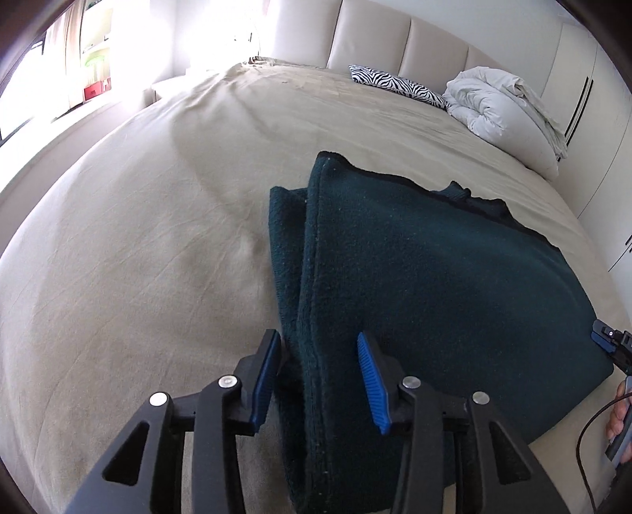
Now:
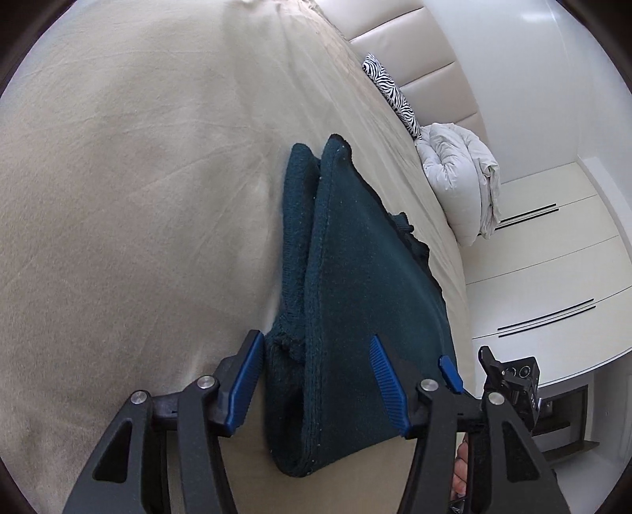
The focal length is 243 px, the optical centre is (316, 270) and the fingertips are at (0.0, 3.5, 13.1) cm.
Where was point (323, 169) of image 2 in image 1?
[309, 192]
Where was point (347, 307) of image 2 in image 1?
[373, 316]
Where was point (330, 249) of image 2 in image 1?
[328, 263]
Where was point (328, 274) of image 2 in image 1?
[332, 290]
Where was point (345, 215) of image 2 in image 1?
[348, 220]
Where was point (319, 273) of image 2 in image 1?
[309, 298]
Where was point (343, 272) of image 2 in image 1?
[357, 280]
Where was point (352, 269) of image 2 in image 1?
[371, 270]
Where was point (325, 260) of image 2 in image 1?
[321, 277]
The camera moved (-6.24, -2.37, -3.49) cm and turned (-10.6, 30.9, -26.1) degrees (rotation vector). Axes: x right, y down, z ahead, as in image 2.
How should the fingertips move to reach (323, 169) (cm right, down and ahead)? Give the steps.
Same point in image 1: (309, 192)
Lens distortion: small
With the camera's turn undone = (309, 192) rotated by (10.6, -30.9, 26.1) degrees = (219, 96)
Parallax in x = 219 - 323 = -104 px
Pixels from centre = 219 - 316 = -97 px
Depth = (focal length * move right - pixels from centre * move ahead) / parallax = (243 * (-6.24) - (-97) * (-3.49)) / (-104) = (-1516.32 - 338.53) / (-104) = -1854.85 / (-104) = 17.8 cm
Right of the camera ~ 0.6 cm
Down from the camera ~ -8.0 cm
Offset = (right, down, depth) - fingertips = (0.6, -8.0, 17.8) - (0.0, 3.5, 13.1) = (0.6, -11.5, 4.7) cm
Between the fingers? no
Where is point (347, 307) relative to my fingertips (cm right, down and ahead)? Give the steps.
Same point in image 1: (373, 316)
Lens distortion: small
With the camera's turn undone = (373, 316) rotated by (10.6, -30.9, 26.1) degrees = (226, 262)
Parallax in x = 226 - 347 = -121 px
Pixels from centre = 226 - 316 = -90 px
Depth = (focal length * move right - pixels from centre * move ahead) / parallax = (243 * (-6.24) - (-90) * (-3.49)) / (-121) = (-1516.32 - 314.1) / (-121) = -1830.42 / (-121) = 15.1 cm
Right of the camera = (x - centre x) * depth / focal length = (347 - 316) * 15.1 / 243 = 1.9 cm
Down from the camera = (y - centre y) * depth / focal length = (307 - 270) * 15.1 / 243 = 2.3 cm
Offset = (right, down, depth) - fingertips = (1.9, 2.3, 15.1) - (0.0, 3.5, 13.1) = (1.9, -1.2, 2.0) cm
Between the fingers? no
